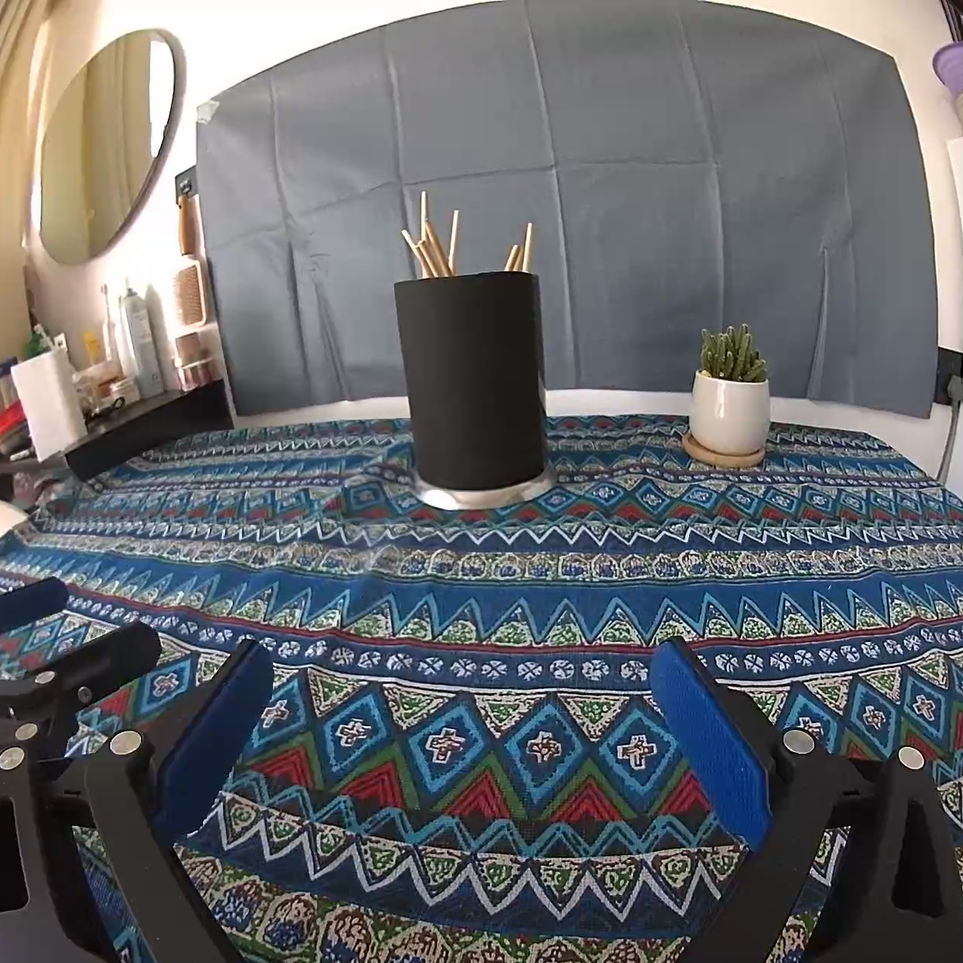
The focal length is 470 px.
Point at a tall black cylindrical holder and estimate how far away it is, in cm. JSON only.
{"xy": [471, 333], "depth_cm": 29.5}
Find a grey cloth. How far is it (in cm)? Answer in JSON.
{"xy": [701, 164], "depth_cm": 41.7}
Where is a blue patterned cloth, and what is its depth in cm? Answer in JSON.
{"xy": [463, 787], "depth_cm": 14.5}
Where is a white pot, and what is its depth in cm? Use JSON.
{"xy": [727, 409], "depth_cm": 35.2}
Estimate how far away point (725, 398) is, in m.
0.349
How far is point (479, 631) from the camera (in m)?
0.222
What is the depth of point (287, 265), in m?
0.630
